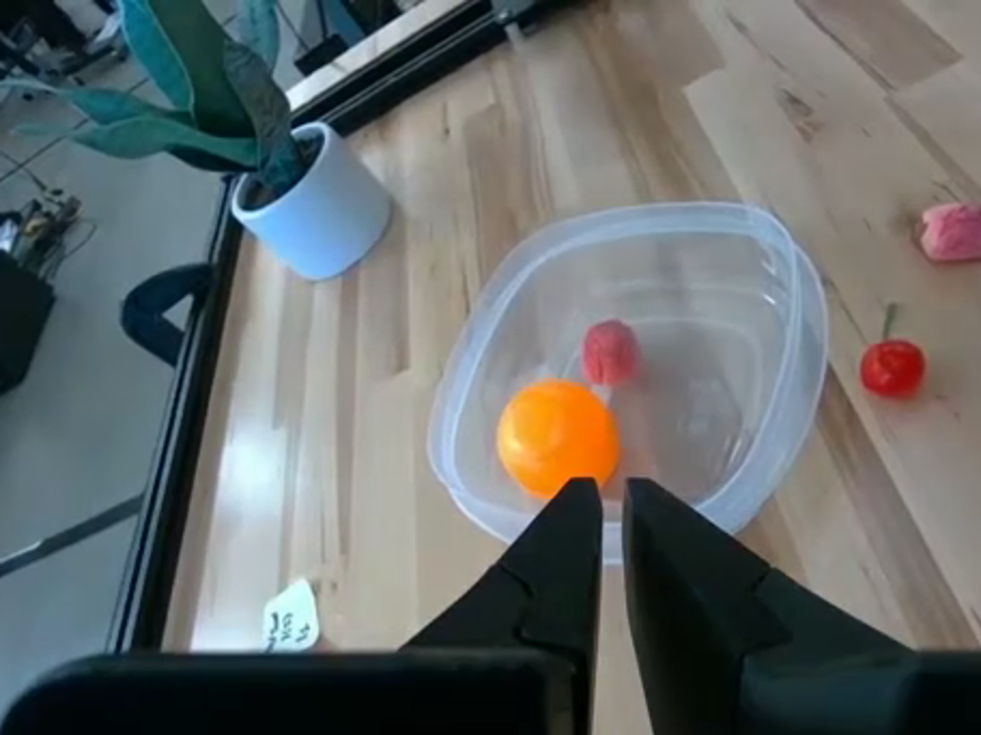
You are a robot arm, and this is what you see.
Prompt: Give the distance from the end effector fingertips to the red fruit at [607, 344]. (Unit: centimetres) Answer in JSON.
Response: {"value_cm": 24.3}

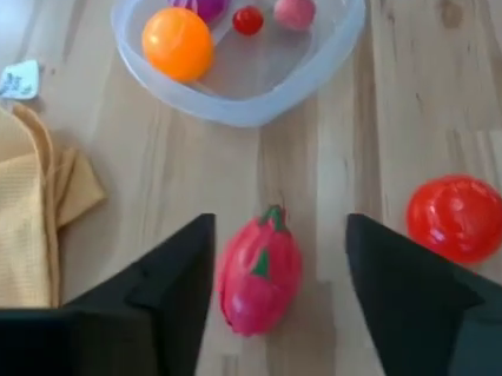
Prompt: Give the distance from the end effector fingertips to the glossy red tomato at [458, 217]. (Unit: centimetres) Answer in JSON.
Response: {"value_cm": 14.7}

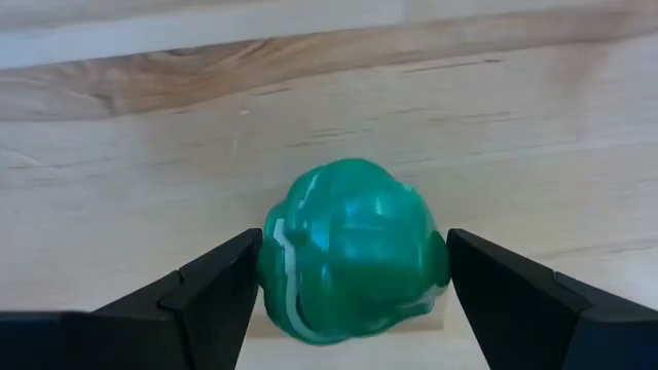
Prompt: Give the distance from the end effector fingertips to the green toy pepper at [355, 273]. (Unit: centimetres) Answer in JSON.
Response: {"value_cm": 2.7}

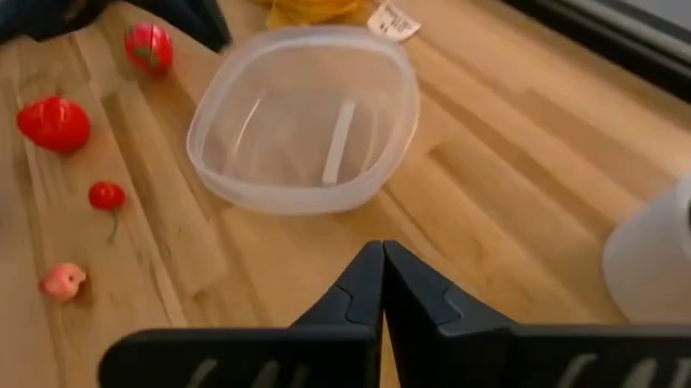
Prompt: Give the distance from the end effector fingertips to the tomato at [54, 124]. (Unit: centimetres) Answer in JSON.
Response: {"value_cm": 38.7}

